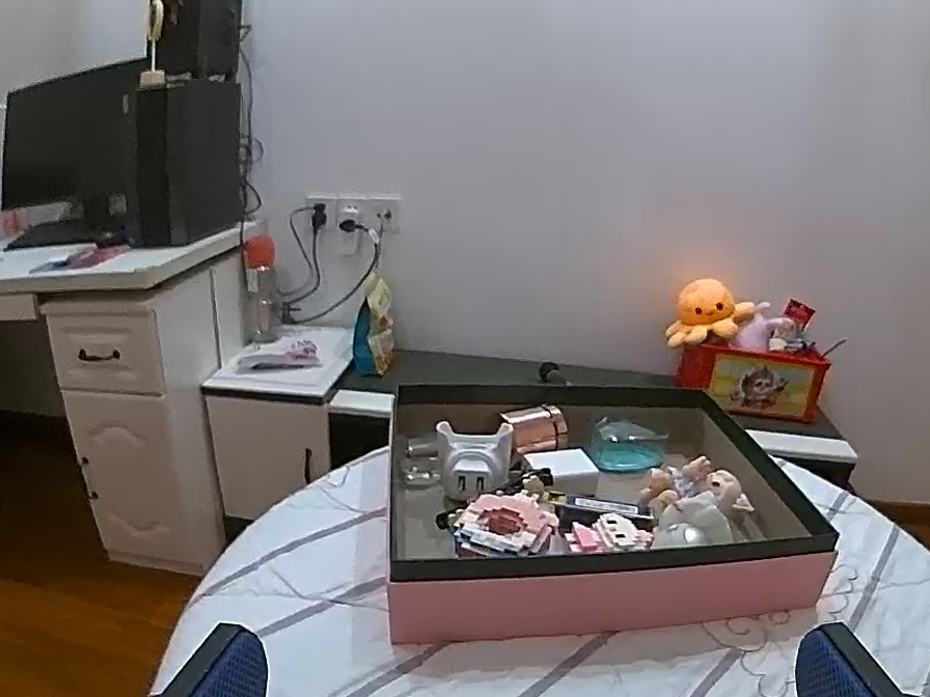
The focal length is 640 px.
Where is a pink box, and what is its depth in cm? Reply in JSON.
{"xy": [609, 592], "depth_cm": 35.4}
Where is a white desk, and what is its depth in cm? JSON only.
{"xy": [127, 343], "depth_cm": 107.1}
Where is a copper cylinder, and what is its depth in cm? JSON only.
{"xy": [534, 426], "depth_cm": 51.0}
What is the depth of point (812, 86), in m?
1.281
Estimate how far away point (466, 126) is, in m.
1.379
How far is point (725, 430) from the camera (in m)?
0.533
